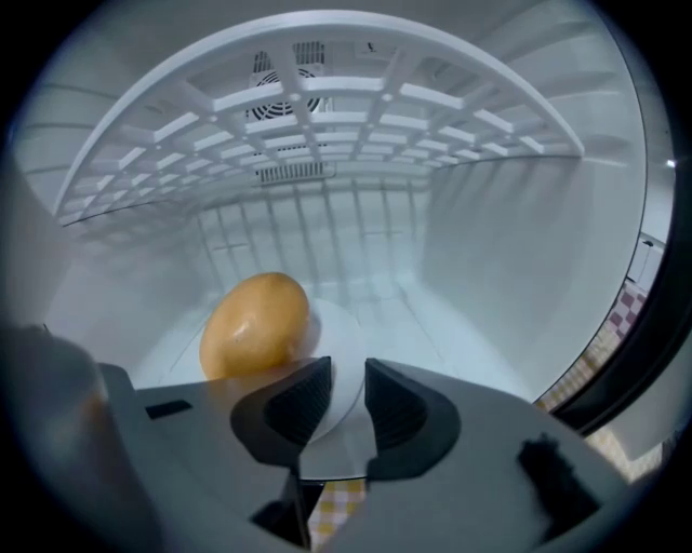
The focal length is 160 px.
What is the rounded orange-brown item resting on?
a white plate

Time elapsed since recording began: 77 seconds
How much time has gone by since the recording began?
77 seconds

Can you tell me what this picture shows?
A gripper reaches into a white, fridge-like compartment where a rounded orange-brown item sits on a white plate below a lattice shelf.

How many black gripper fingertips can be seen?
two

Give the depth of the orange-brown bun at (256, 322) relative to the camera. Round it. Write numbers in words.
nine centimetres

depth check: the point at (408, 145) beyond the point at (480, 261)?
no

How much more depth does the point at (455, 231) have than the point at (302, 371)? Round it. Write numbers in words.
seven centimetres

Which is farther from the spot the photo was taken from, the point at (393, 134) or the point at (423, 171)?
the point at (423, 171)

